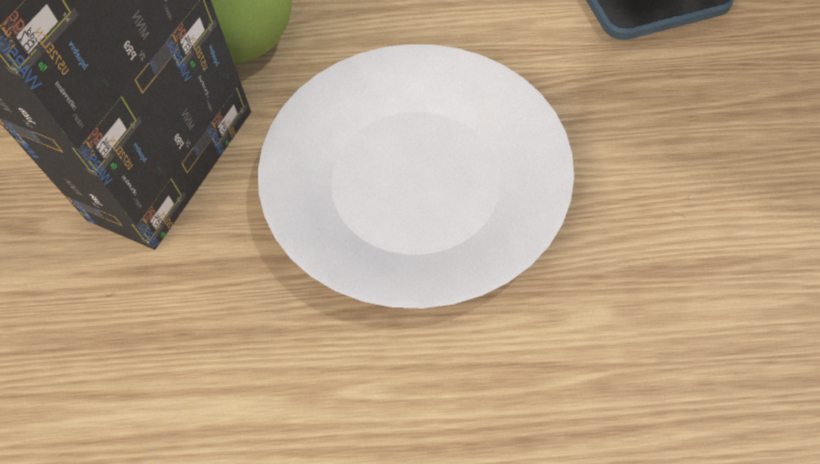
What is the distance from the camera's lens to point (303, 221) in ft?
1.054

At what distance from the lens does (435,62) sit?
1.185ft

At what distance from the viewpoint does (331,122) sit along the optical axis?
35.2cm

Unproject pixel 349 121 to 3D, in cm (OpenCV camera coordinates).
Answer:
(-3.1, -5.6, 35.5)

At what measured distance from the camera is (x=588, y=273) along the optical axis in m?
0.319

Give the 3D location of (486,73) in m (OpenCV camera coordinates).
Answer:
(0.039, -0.081, 0.356)

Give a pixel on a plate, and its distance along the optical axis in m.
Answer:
(416, 176), 0.342 m

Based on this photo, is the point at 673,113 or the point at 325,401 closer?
the point at 325,401

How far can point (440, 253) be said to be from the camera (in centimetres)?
32.1

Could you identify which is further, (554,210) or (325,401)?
(554,210)

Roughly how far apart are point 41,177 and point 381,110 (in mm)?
176

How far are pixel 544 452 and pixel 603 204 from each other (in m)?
0.122

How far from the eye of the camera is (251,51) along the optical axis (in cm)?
36.0

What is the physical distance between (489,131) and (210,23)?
0.141 m

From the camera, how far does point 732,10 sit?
39.4cm

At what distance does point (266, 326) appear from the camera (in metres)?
0.311

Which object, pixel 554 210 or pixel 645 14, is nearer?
pixel 554 210

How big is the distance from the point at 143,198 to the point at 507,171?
168 millimetres
